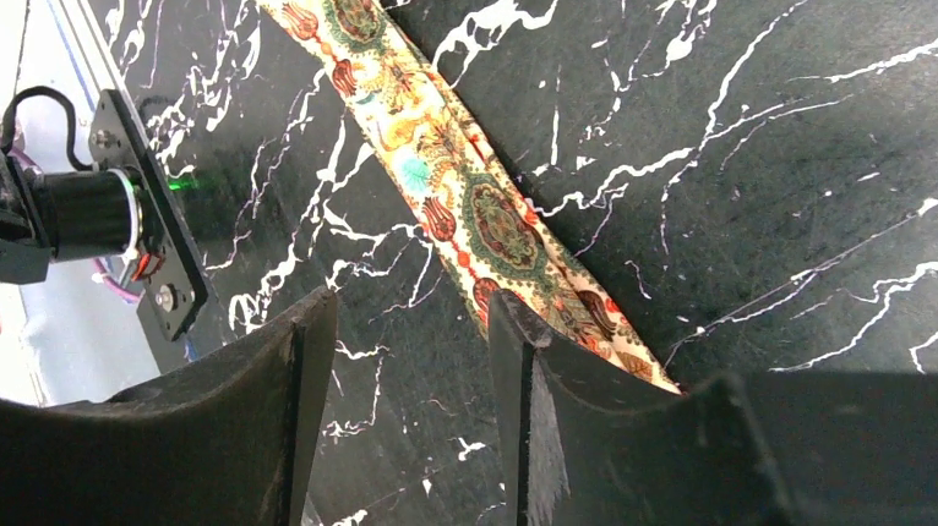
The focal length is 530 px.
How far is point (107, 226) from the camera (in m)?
0.357
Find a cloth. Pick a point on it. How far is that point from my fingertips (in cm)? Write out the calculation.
Where the fingertips would meet: at (408, 300), depth ≈ 14.9 cm
Cloth: at (502, 253), depth ≈ 17.8 cm
Ahead = object depth - fingertip depth = 17.8 - 14.9 = 2.9 cm
Right of the fingertips ≈ 3.0 cm
Down from the fingertips ≈ -1.2 cm
Distance = √(ahead² + right² + down²) = √(2.9² + 3.0² + (-1.2)²) = 4.3 cm
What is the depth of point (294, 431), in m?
0.103
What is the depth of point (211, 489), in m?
0.066
